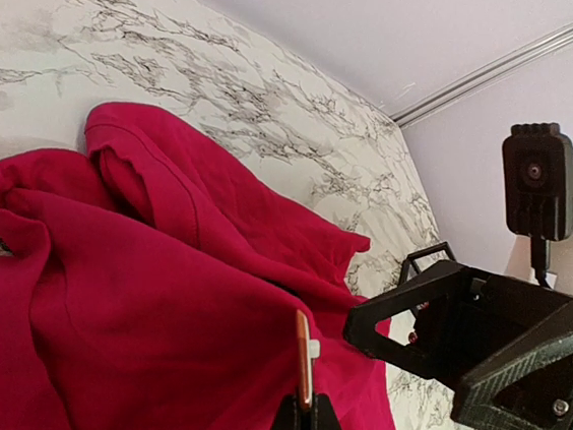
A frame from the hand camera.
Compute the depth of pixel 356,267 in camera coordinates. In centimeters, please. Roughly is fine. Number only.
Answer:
39
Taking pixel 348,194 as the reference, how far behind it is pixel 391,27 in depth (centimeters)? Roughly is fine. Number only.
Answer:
7
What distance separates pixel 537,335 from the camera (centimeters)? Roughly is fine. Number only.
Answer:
9
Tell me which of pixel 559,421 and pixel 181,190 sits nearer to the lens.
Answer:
pixel 559,421
